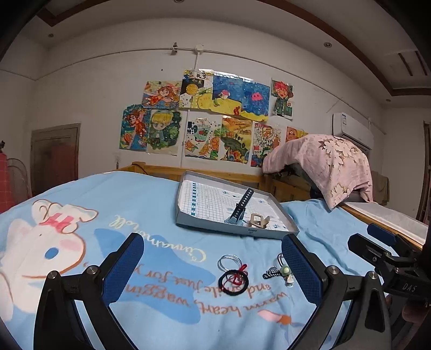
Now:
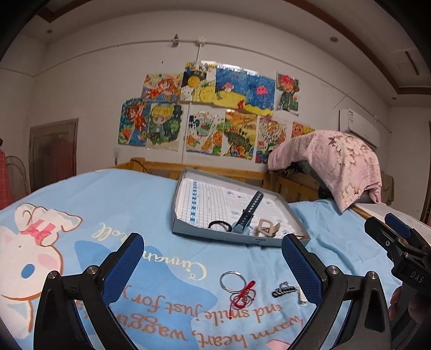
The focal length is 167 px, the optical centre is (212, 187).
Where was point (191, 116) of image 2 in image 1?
[189, 122]
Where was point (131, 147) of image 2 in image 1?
[132, 152]
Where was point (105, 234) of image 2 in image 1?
[120, 224]
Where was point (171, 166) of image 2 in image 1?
[171, 170]
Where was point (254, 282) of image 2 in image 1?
[246, 265]
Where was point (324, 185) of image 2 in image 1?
[315, 185]
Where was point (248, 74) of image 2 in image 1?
[243, 81]
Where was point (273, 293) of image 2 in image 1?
[264, 275]
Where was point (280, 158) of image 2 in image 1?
[274, 161]
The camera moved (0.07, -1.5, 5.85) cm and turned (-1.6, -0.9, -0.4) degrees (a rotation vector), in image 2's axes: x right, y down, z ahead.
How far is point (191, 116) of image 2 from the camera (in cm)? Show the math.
Same point in image 1: (189, 122)
Lens distortion: too large to triangulate
Depth ≈ 114.5 cm
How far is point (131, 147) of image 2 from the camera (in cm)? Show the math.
Same point in image 1: (132, 152)
Lens distortion: too large to triangulate
Depth ≈ 115.0 cm
